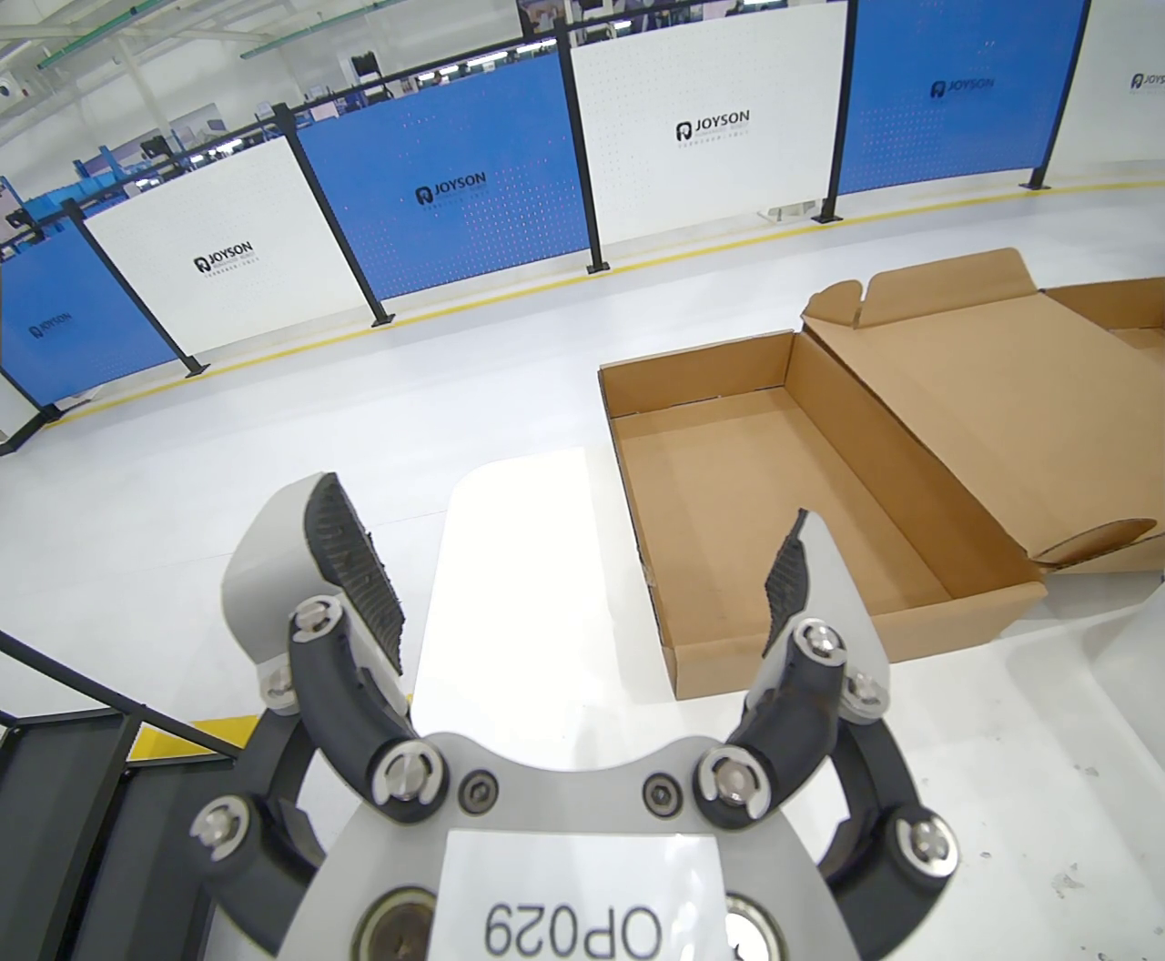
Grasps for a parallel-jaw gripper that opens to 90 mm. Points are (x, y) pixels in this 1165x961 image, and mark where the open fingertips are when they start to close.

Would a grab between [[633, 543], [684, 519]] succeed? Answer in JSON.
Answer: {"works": false, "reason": "off_balance"}

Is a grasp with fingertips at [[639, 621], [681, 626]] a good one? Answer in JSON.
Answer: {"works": true}

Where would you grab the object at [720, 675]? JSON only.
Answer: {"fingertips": [[632, 604], [672, 583]]}

